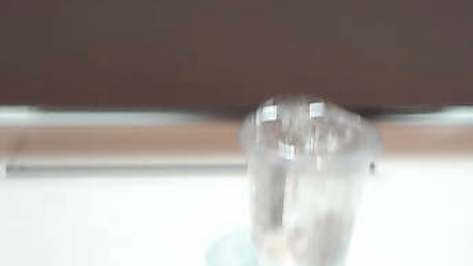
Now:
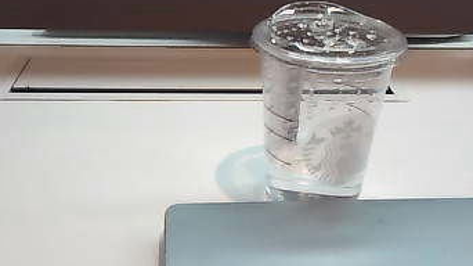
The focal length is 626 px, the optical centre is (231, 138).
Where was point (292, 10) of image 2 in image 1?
[276, 106]
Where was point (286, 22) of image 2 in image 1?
[270, 121]
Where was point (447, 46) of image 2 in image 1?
[427, 120]
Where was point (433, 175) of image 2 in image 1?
[413, 256]
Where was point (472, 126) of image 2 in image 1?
[451, 205]
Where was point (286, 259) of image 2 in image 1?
out of view
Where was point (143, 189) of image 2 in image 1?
out of view
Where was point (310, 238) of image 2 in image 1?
out of view
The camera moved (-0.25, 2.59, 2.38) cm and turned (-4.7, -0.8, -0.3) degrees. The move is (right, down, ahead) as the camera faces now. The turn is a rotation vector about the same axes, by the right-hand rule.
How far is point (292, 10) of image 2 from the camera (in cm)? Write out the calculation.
Match in image 1: (276, 106)
Lens distortion: small
Corrected for the turn = (276, 106) rotated by (4.7, 0.8, 0.3) degrees = (285, 54)
Shift in y = 54 - 10 = 44 px
Pixels from centre = 54 - 138 = -84 px
Depth = (focal length · move down - pixels from centre · move ahead) / shift = (626 · 2.59 - (-84) · 2.38) / 44 = (1621.34 - (-199.92)) / 44 = 1821.26 / 44 = 41.4 cm
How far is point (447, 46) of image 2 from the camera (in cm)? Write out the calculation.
Match in image 1: (427, 120)
Lens distortion: small
Corrected for the turn = (427, 120) rotated by (4.7, 0.8, 0.3) degrees = (438, 69)
Shift in y = 69 - 46 = 23 px
Pixels from centre = 69 - 138 = -69 px
Depth = (focal length · move down - pixels from centre · move ahead) / shift = (626 · 2.59 - (-69) · 2.38) / 23 = (1621.34 - (-164.22)) / 23 = 1785.56 / 23 = 77.6 cm
